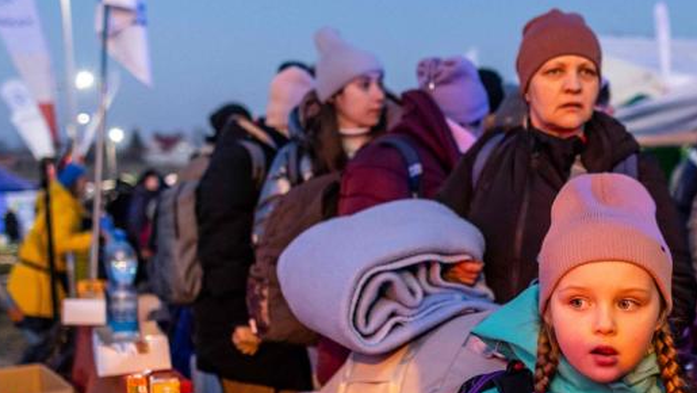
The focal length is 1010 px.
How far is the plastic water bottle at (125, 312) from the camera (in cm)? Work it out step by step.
Edges: (123, 285), (123, 340)
Actual size ≈ 31.9 cm
Size in the image = 340 − 285 = 55 px
Distance = focal length × actual size / size in the image = 1010 × 31.9 / 55 = 585.8 cm
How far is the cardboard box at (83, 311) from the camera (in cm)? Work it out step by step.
Edges: (61, 313), (106, 311)
Actual size ≈ 29.3 cm
Size in the image = √((106 − 61)² + (313 − 311)²) = 45 px
Distance = focal length × actual size / size in the image = 1010 × 29.3 / 45 = 657.6 cm
